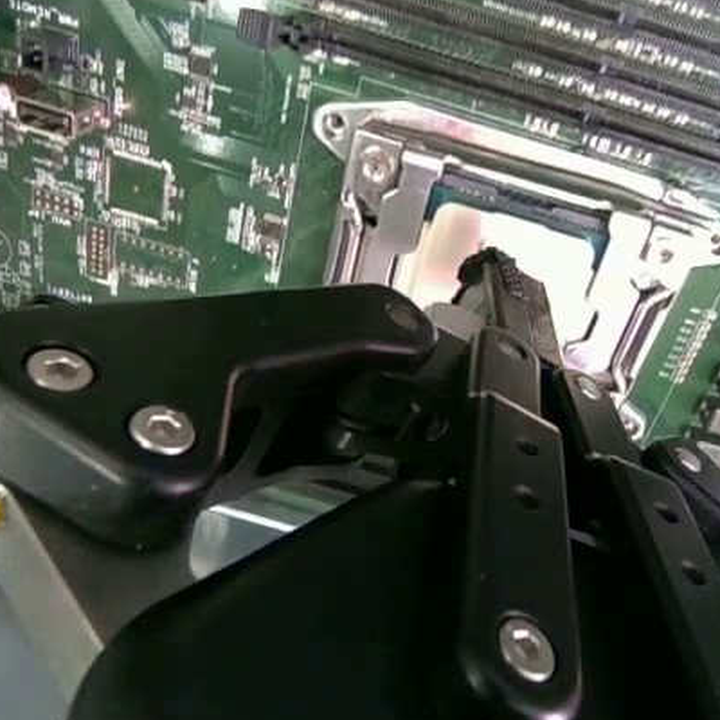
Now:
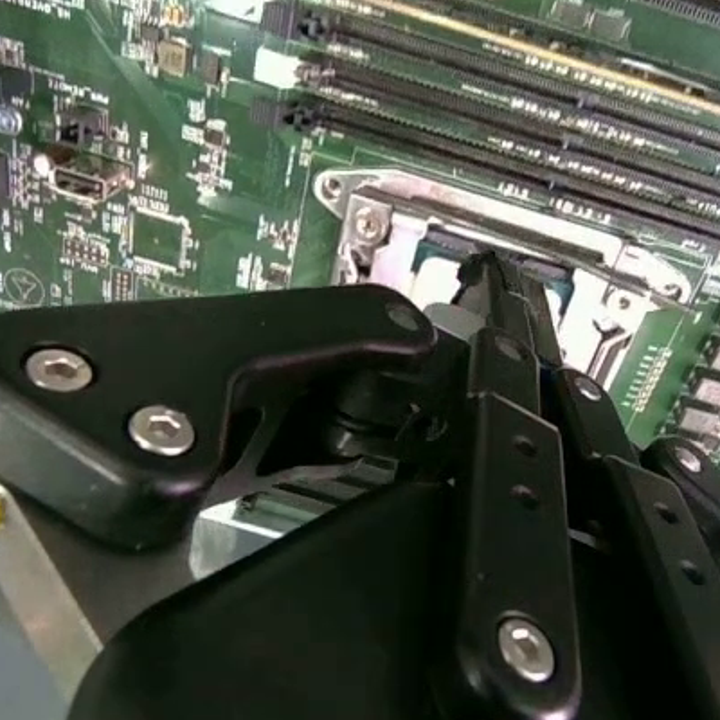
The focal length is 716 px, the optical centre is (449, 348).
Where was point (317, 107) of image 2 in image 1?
[317, 24]
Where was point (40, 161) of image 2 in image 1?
[0, 92]
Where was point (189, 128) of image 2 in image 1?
[172, 56]
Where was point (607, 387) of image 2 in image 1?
[644, 355]
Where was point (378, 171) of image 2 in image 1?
[387, 104]
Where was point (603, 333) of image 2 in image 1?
[641, 292]
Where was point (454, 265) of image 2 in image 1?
[473, 212]
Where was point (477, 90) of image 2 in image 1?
[502, 7]
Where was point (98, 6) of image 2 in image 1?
out of view
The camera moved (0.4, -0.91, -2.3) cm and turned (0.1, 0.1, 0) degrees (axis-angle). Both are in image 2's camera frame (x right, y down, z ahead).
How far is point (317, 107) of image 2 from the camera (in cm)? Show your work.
In image 1: (317, 24)
Lens distortion: small
With the camera's turn undone = (317, 24) rotated by (-0.1, -0.1, 0) degrees = (316, 25)
Parallax in y = 25 − 107 = -82 px
Pixels from centre = 25 − 348 = -323 px
Depth = (focal length × move down − pixels from centre × move ahead) ÷ parallax = (716 × (-0.91) − (-323) × (-2.3)) ÷ (-82) = (-651.56 − 742.9) ÷ (-82) = -1394.46 ÷ (-82) = 17.0 cm
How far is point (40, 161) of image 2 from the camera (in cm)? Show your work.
In image 1: (0, 92)
Lens distortion: small
With the camera's turn undone = (0, 92) rotated by (-0.1, -0.1, 0) degrees = (-1, 93)
Parallax in y = 93 − 161 = -68 px
Pixels from centre = 93 − 348 = -255 px
Depth = (focal length × move down − pixels from centre × move ahead) ÷ parallax = (716 × (-0.91) − (-255) × (-2.3)) ÷ (-68) = (-651.56 − 586.5) ÷ (-68) = -1238.06 ÷ (-68) = 18.2 cm
